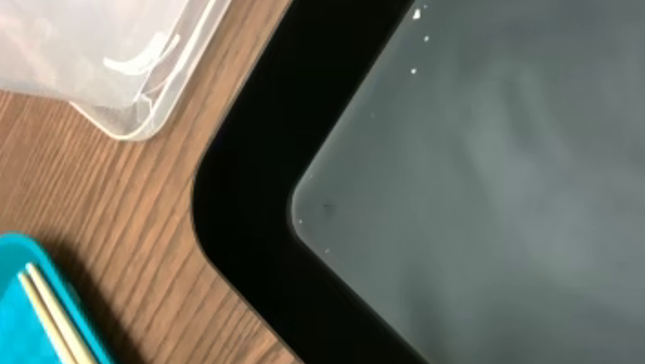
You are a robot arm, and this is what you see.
nearer of the surface at 335,203 and the surface at 508,331: surface at 508,331
distance from camera to the surface at 346,61 (meters): 0.199
the surface at 346,61 / the surface at 335,203 distance (meters): 0.048
est. distance the surface at 508,331 to the surface at 439,13 (meters): 0.102
the surface at 386,273 camera distance (meters): 0.196
depth of the surface at 377,304 (meters): 0.196
distance from camera to the surface at 439,13 (meters): 0.197
depth to the surface at 463,302 (meters): 0.181
